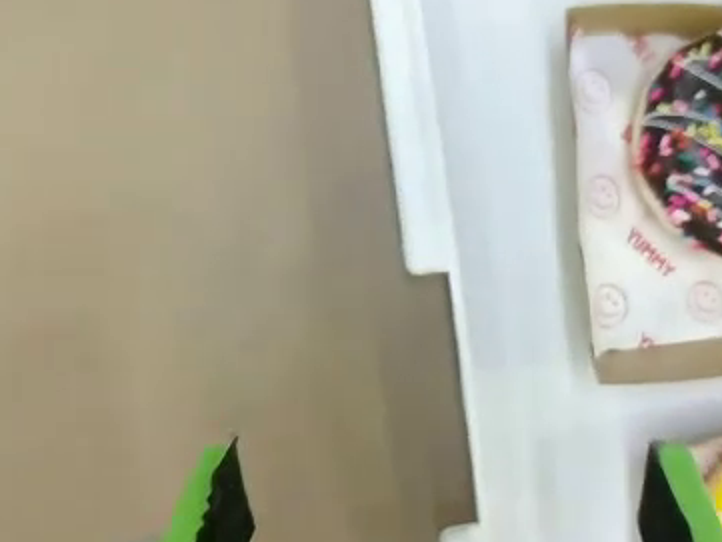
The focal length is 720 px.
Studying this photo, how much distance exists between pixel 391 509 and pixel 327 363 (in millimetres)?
65

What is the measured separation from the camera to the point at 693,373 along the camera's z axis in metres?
0.26

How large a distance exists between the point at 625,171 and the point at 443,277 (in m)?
0.09

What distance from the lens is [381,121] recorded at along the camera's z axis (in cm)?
28.3

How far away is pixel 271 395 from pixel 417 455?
6.3 centimetres

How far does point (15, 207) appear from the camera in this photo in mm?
283

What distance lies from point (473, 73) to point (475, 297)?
8.8 cm

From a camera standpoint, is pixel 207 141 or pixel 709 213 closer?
pixel 709 213

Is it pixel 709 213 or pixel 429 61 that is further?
pixel 429 61

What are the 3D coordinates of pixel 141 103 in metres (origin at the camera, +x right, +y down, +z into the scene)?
(-0.091, -0.068, 0.282)

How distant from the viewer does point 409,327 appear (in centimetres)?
28.3

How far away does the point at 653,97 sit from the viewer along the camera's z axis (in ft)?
0.83

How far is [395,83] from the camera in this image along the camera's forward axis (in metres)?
0.26

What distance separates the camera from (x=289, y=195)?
0.927ft

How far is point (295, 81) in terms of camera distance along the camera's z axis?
282 millimetres

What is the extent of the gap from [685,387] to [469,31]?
0.17 m

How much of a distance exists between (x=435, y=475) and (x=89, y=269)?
16.3 centimetres

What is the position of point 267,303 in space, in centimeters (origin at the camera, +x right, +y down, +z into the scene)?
(-3.7, 1.3, 28.3)

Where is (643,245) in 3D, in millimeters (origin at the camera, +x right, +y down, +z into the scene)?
(114, -10, 277)

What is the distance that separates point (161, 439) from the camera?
11.15 inches
